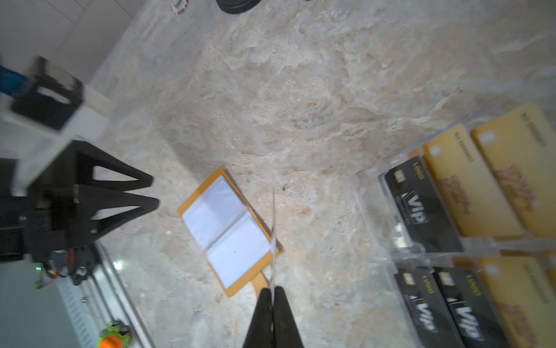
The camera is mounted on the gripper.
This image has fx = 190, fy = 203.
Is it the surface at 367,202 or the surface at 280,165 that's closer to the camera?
surface at 367,202

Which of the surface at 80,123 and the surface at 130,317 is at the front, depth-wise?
surface at 80,123

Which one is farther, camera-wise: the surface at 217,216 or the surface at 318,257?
surface at 217,216

